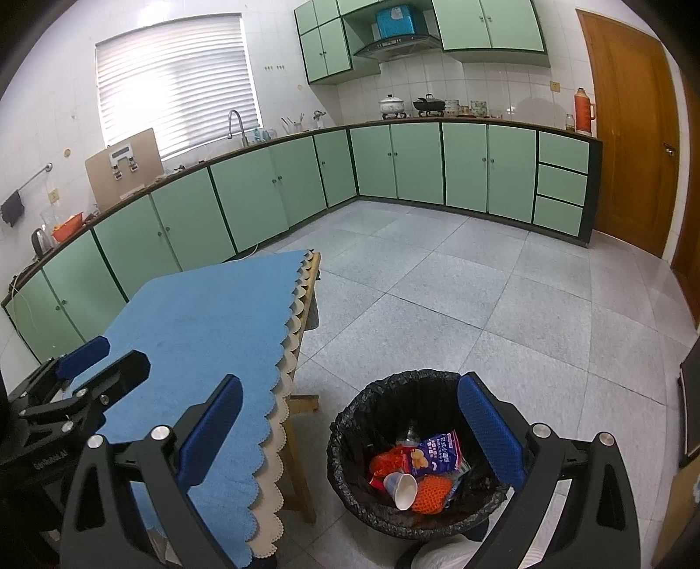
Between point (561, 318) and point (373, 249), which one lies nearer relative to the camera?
point (561, 318)

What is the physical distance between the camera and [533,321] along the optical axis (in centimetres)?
95.0

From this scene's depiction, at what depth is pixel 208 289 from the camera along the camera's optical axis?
527 millimetres

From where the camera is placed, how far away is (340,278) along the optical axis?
1443mm

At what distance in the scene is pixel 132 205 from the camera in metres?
1.144

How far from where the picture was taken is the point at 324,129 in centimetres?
201.7

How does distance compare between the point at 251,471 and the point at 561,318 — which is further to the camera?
the point at 561,318

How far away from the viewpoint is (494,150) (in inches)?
57.52

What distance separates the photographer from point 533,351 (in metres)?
0.841

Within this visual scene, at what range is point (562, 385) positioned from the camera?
688mm

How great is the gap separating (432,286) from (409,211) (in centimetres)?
109.4

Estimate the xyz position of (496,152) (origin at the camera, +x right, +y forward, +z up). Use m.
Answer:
(1.010, 1.454, 1.009)

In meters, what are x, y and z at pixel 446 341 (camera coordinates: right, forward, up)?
(0.370, 0.977, -0.162)

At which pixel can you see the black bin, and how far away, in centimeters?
(350, 420), 46.4 centimeters

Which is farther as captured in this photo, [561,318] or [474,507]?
[561,318]

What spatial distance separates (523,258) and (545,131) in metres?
0.883

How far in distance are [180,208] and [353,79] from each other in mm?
2344

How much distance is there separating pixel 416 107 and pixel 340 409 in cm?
228.9

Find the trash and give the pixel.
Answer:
(416, 475)
